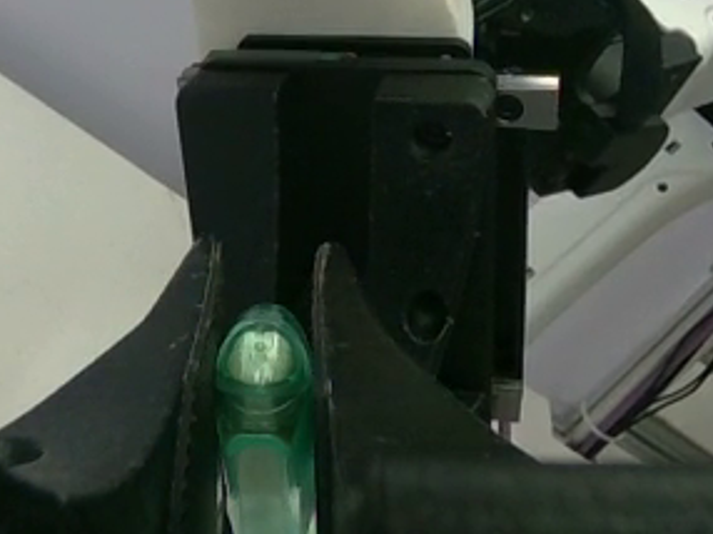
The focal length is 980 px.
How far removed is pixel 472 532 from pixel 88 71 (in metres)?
0.831

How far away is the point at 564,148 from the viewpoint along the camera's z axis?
1.005 ft

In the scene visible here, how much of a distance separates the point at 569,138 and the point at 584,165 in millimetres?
13

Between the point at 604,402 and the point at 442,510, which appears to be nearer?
the point at 442,510

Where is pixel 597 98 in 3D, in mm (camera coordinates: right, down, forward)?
(75, -53, 305)

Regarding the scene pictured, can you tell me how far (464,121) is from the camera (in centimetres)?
17.5

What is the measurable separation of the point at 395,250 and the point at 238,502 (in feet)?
0.243

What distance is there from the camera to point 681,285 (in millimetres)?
845

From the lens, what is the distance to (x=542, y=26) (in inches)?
9.98

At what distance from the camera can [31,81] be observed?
2.698 ft

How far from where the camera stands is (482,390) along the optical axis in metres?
0.220

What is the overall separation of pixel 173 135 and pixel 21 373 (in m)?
0.323

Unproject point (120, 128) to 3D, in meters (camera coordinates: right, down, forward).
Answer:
(-0.206, -0.121, 0.835)

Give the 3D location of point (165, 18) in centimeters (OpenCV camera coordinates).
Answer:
(-15.9, -20.6, 78.7)

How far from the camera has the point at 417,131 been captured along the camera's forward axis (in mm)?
178

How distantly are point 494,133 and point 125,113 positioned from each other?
0.693m

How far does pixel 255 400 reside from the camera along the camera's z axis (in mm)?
117

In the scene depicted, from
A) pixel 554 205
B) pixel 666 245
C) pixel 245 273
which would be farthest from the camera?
pixel 666 245

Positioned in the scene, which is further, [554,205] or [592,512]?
[554,205]

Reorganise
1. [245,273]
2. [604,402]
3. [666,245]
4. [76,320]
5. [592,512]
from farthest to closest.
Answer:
[604,402]
[666,245]
[76,320]
[245,273]
[592,512]

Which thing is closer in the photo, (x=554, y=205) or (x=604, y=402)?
(x=554, y=205)

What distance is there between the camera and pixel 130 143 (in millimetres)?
842

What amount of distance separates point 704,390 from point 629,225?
0.765 m
